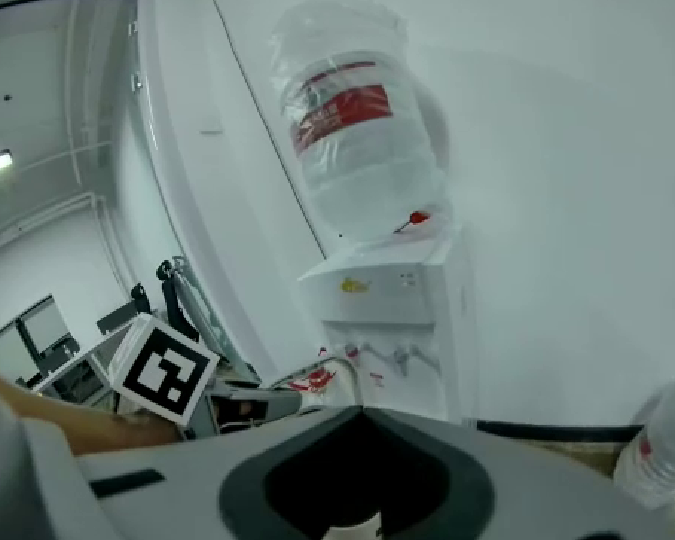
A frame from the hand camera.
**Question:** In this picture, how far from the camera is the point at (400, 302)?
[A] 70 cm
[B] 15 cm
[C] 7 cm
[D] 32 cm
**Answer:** D

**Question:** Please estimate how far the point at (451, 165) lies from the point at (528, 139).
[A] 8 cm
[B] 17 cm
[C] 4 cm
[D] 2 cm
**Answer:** B

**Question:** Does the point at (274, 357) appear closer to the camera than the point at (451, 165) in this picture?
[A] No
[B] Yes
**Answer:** A

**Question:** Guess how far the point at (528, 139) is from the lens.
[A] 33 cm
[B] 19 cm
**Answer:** A

